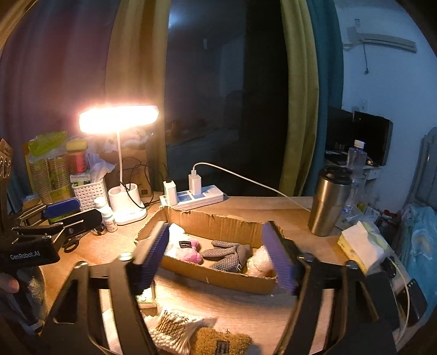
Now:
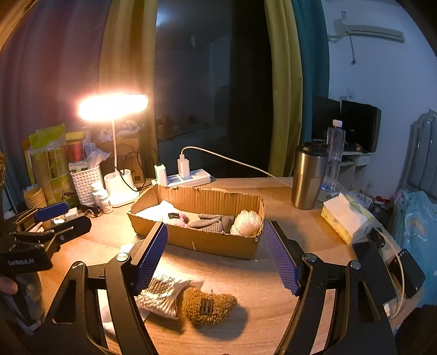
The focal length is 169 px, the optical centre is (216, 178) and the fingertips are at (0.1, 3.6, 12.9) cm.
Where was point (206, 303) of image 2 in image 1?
[221, 345]
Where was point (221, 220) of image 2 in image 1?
[237, 251]
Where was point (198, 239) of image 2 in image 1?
[213, 276]
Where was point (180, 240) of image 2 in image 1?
[193, 274]
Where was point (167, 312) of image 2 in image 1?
[181, 352]
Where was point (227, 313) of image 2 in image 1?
[243, 353]
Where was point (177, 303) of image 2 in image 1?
[190, 342]
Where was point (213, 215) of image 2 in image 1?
[228, 243]
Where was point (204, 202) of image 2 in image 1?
[218, 228]
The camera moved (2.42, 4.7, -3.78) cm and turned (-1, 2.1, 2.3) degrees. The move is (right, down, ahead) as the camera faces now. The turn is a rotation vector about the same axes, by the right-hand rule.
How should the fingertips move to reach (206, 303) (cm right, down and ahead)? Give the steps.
Match in image 1: (221, 345)
Lens distortion: too large to triangulate
Depth ≈ 17.6 cm
Right of the camera ≈ -1.3 cm
Down from the camera ≈ 16.3 cm
From the fingertips = (right, down, depth) - fingertips = (-1.3, 16.3, 17.6) - (0.1, 3.6, 12.9) = (-1.4, 12.7, 4.7) cm
Between the fingers? no
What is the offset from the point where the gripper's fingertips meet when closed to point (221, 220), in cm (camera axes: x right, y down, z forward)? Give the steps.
Match in image 1: (237, 251)
Lens distortion: too large to triangulate
Depth ≈ 34.2 cm
Right of the camera ≈ 1.2 cm
Down from the camera ≈ 8.8 cm
From the fingertips = (right, down, depth) - fingertips = (1.2, 8.8, 34.2) - (0.1, 3.6, 12.9) = (1.1, 5.2, 21.3) cm
Between the fingers? no
